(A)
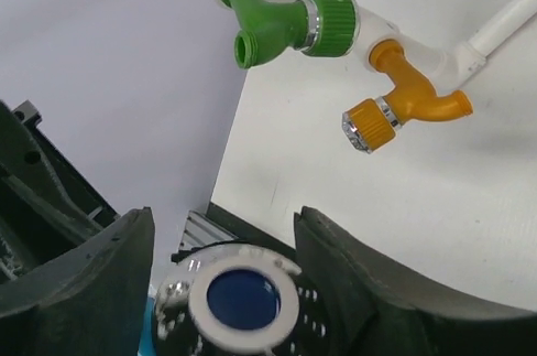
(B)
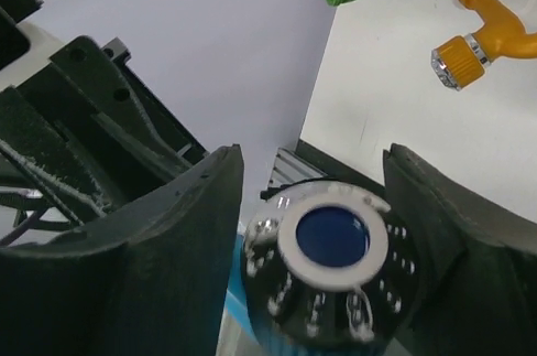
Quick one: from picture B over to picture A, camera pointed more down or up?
Up.
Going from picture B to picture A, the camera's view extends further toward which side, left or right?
Right.
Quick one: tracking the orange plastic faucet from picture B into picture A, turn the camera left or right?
Left.
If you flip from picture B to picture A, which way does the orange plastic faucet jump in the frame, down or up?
Down.
